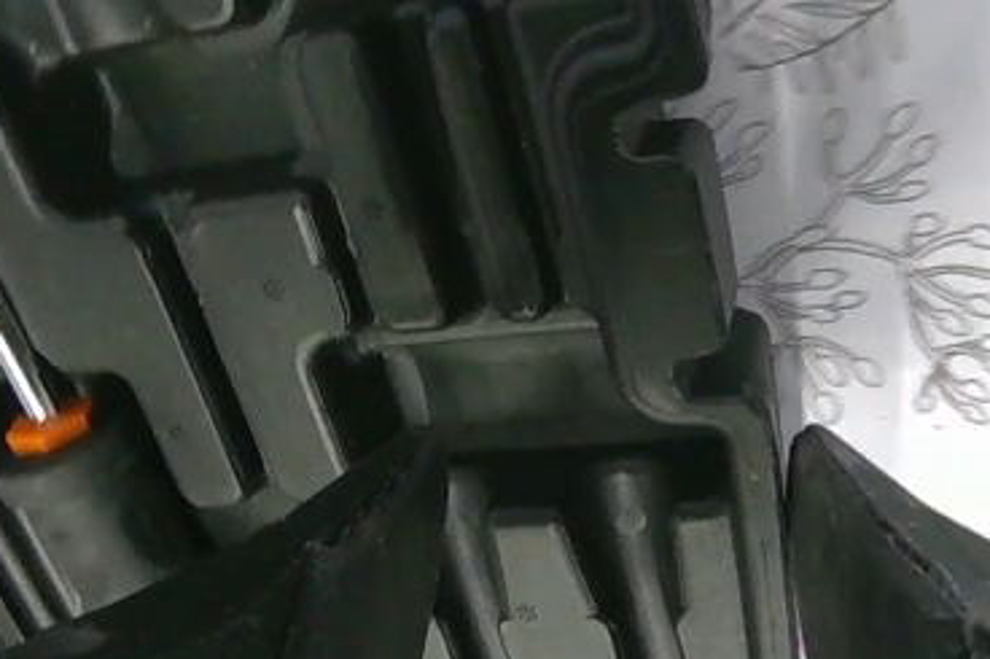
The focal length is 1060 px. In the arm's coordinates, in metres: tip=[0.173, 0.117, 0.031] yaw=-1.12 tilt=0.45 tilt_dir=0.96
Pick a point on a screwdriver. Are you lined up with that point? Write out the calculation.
Screwdriver: at (73, 474)
Going straight down, the gripper lands at: (622, 421)
Error right in the picture ≈ -0.087 m
Error up in the picture ≈ -0.015 m
Picture right, in the arm's axes = (cos(yaw), sin(yaw)) = (cos(-1.12), sin(-1.12)) = (0.436, -0.900)
Picture up, in the arm's axes = (-sin(yaw), cos(yaw)) = (0.900, 0.436)
Move = error right × picture right + error up × picture up = -0.087 × (0.436, -0.900) + (-0.015) × (0.900, 0.436) = (-0.051, 0.072) m
Goal = tip + move = (0.173, 0.117) + (-0.051, 0.072) = (0.122, 0.189) m
Distance to move = √((-0.051)² + 0.072²) = 0.088 m
Lined up (within 0.02 m)? 0.088 ≥ 0.02, so no
